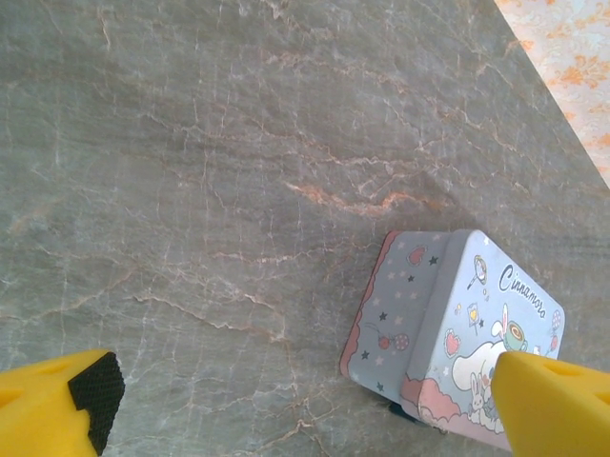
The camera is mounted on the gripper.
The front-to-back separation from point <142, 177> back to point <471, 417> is 5 centimeters.
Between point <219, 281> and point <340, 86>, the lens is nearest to point <219, 281>.
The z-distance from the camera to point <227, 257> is 23 centimeters.
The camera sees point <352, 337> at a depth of 28 centimeters.
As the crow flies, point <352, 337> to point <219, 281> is 12 centimeters.
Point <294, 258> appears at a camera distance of 26 centimeters.
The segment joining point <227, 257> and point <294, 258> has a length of 5 centimeters.
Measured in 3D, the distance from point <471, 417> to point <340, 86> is 25 centimeters.
